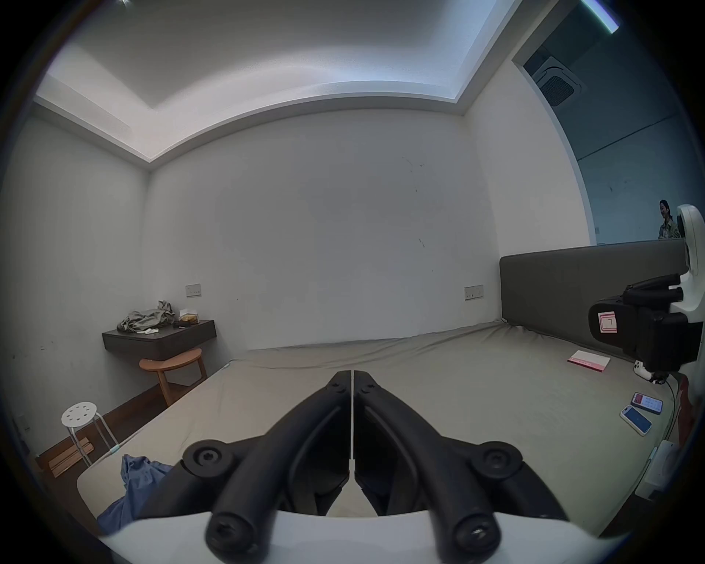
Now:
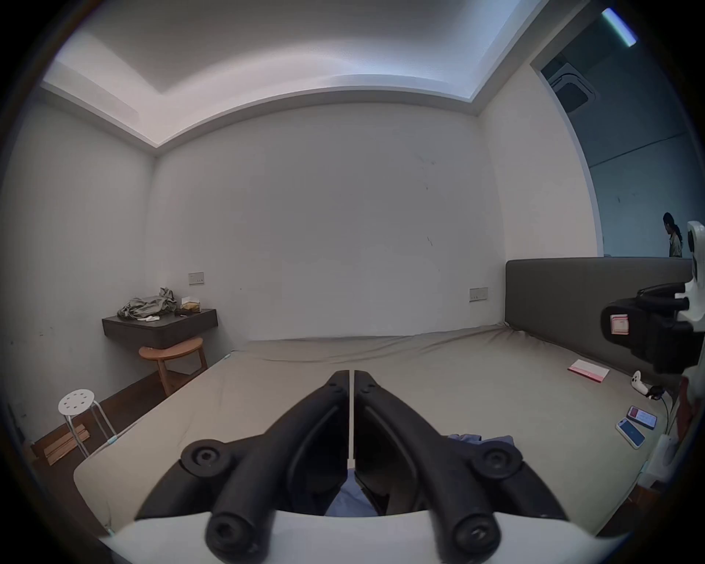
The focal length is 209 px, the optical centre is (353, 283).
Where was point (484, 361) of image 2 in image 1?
[482, 358]
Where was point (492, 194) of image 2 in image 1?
[481, 192]
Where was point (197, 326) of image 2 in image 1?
[196, 337]
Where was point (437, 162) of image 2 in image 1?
[425, 164]
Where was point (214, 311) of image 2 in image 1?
[212, 322]
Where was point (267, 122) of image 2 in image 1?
[257, 133]
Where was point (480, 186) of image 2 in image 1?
[469, 185]
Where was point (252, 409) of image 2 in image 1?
[250, 415]
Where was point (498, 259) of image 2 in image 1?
[492, 256]
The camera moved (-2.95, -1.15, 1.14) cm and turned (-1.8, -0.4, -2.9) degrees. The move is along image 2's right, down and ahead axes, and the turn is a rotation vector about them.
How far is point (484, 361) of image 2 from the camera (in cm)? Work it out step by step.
Match in image 1: (482, 358)
Lens distortion: too large to triangulate
Depth by eye ≈ 86.6 cm
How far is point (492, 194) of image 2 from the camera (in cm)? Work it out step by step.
Match in image 1: (481, 192)
Lens distortion: too large to triangulate
Depth by eye ≈ 134.5 cm
